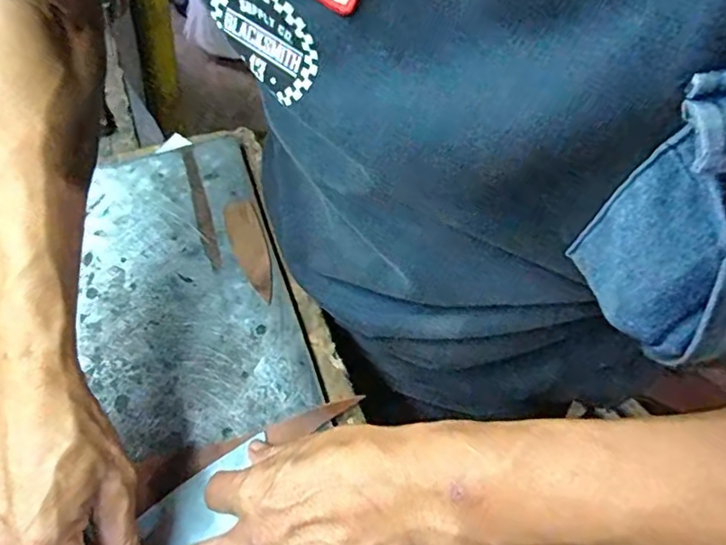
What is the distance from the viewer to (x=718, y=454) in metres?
0.219

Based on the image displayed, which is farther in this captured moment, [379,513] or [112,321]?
[112,321]

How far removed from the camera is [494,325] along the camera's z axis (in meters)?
0.315

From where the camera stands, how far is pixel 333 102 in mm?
235

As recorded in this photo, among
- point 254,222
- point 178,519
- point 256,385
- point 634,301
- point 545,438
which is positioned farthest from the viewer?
point 254,222

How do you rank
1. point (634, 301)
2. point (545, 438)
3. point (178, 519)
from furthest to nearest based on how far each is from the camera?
point (178, 519) > point (545, 438) > point (634, 301)

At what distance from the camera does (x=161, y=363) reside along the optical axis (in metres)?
0.384

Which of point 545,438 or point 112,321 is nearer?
point 545,438

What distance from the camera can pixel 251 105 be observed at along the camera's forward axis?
1.951 metres

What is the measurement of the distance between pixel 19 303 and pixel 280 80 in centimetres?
17.0

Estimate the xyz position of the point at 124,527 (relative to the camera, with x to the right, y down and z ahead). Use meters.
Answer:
(-0.121, 0.129, 0.271)

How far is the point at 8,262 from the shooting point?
0.267 meters

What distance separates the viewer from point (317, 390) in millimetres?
384

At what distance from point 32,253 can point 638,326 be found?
0.272m

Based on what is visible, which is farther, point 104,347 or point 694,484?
point 104,347

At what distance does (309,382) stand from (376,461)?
13.6cm

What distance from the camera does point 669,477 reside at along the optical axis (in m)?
0.218

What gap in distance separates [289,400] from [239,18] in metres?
0.245

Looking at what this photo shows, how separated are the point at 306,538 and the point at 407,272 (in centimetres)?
14.0

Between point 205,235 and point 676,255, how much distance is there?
343 millimetres

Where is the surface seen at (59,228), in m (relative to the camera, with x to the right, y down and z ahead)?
(-0.168, -0.024, 0.286)

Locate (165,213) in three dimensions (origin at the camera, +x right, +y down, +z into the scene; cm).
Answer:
(-17.0, -5.0, 45.7)

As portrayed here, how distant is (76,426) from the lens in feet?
0.844
